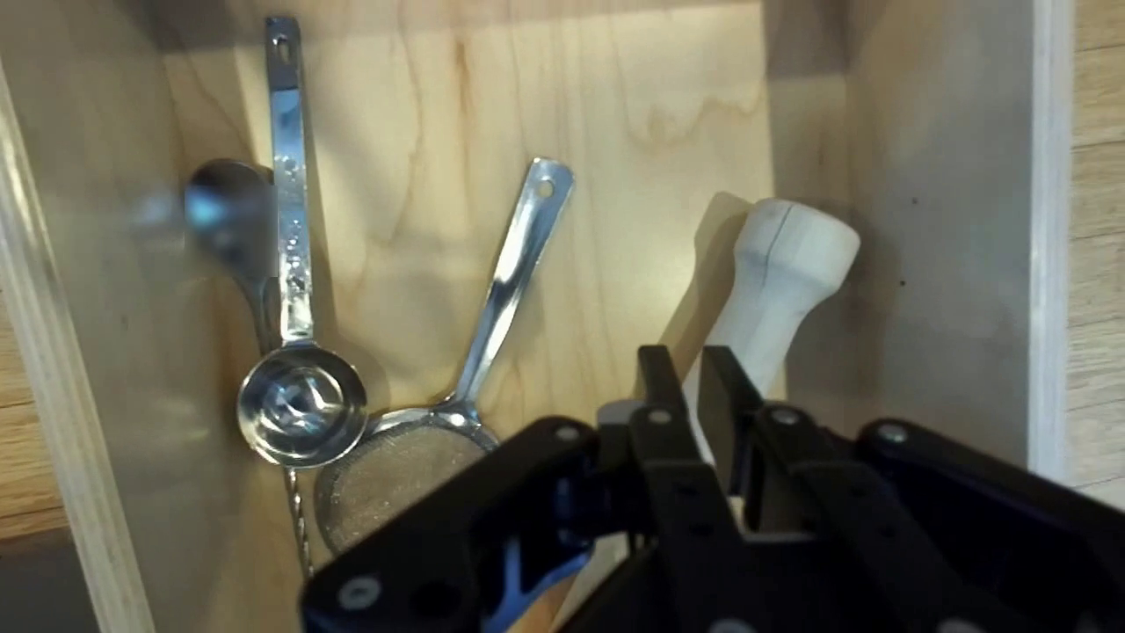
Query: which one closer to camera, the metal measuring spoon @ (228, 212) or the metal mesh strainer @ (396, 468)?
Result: the metal measuring spoon
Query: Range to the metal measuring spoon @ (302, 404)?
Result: 0.222 m
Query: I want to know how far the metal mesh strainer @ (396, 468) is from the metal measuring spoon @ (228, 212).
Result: 0.109 m
